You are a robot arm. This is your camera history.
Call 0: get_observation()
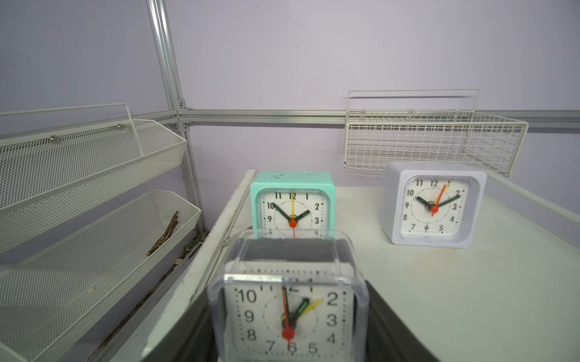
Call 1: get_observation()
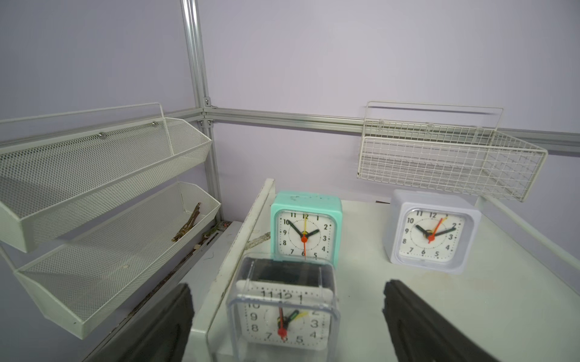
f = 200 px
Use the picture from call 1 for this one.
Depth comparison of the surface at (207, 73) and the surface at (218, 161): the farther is the surface at (218, 161).
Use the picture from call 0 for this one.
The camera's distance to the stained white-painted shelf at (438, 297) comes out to 13 cm.
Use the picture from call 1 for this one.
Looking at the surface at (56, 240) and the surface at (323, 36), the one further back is the surface at (323, 36).
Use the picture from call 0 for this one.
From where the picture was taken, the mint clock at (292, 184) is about 14 cm away.
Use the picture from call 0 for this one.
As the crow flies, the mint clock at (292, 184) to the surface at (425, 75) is 47 cm.
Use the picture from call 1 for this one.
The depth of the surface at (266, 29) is 52 cm.
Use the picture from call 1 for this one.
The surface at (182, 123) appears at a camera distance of 50 cm.
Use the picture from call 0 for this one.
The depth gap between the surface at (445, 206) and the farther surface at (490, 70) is 25 cm.
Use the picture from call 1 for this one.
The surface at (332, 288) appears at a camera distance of 11 cm.
